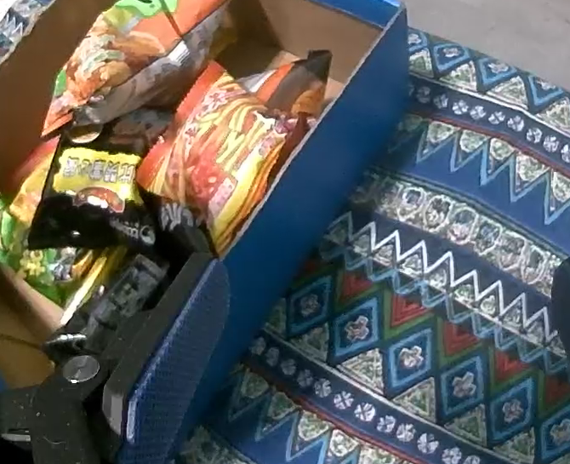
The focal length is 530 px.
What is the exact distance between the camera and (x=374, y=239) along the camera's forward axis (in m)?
0.327

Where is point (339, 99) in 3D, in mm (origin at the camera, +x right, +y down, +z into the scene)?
(26, -64, 247)

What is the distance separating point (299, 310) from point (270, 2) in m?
0.205

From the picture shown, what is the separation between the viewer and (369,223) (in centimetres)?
33.4

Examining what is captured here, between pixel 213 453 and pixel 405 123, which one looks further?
pixel 405 123

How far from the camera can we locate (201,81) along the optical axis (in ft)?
0.967

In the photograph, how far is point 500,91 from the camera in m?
0.327

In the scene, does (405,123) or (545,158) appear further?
(405,123)

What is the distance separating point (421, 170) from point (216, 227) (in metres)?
0.153

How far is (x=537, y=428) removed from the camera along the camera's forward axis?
0.903 feet

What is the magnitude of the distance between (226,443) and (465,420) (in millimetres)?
144

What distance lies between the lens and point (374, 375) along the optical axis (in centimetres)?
29.2

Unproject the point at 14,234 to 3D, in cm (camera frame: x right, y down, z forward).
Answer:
(-18.3, 1.0, 32.1)

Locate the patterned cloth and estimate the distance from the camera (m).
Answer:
(499, 312), 0.295 m

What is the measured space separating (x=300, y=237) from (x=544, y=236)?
0.152 metres

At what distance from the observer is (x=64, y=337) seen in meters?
0.299

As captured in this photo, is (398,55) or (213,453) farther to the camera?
(213,453)

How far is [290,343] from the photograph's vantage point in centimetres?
32.2
